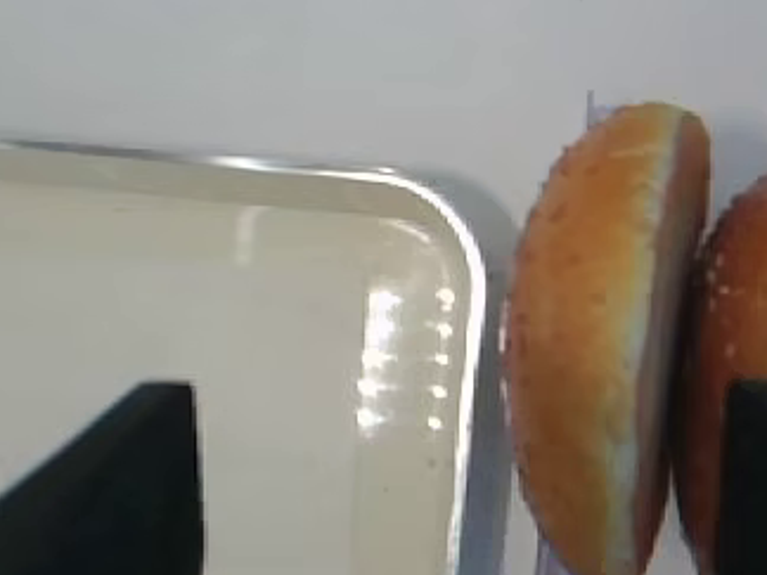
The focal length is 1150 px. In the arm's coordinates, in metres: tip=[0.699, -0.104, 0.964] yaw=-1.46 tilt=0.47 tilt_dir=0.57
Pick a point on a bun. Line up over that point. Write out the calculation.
Bun: pixel (609, 242)
Where the gripper would land: (542, 391)
Error right in the image: about 0.011 m
Error up in the image: about 0.025 m
Image right, in the arm's axes = (cos(yaw), sin(yaw)) = (cos(-1.46), sin(-1.46)) = (0.111, -0.994)
Image up, in the arm's axes = (-sin(yaw), cos(yaw)) = (0.994, 0.111)
Move = error right * image right + error up * image up = 0.011 * (0.111, -0.994) + 0.025 * (0.994, 0.111) = (0.026, -0.008) m
New position = tip + move = (0.699, -0.104) + (0.026, -0.008) = (0.725, -0.112) m
Distance to move = sqrt(0.026^2 + (-0.008)^2) = 0.027 m
Already lined up (within 0.02 m)? 0.027 >= 0.02, so no
